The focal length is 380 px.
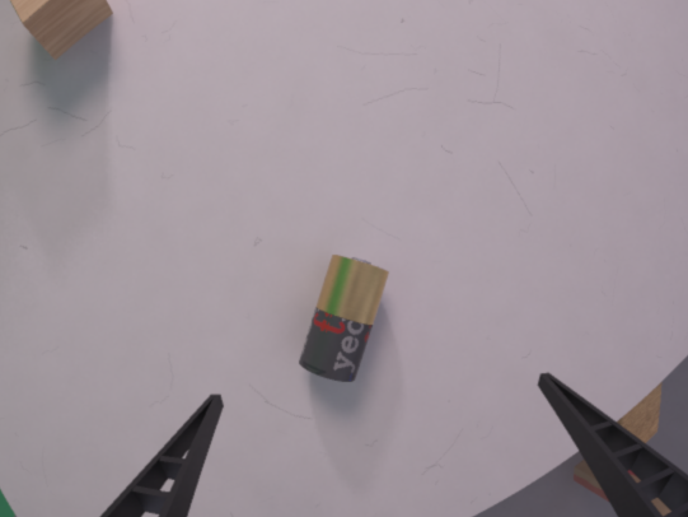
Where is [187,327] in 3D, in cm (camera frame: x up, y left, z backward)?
(-3.2, 7.1, -15.9)

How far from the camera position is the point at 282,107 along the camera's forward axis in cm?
16.7

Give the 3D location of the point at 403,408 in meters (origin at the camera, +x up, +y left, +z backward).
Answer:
(-0.078, -0.031, -0.184)

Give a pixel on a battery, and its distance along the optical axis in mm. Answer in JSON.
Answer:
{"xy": [344, 318], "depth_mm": 150}

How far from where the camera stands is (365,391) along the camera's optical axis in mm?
179

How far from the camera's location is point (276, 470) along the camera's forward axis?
6.66 inches

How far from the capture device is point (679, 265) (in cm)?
25.1

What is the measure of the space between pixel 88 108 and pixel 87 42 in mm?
40

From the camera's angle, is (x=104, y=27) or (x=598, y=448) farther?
(x=104, y=27)

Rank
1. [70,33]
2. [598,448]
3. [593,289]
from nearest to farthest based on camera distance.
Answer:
[598,448] < [70,33] < [593,289]

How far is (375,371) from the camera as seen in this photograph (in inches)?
7.10

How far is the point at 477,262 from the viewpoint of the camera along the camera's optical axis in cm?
19.3

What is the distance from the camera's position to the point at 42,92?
0.137m

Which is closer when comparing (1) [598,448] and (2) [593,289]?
(1) [598,448]

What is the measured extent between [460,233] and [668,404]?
2.463 metres

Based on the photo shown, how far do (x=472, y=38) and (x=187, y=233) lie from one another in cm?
19.4

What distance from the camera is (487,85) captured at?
195 mm

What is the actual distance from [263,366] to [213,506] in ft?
0.284
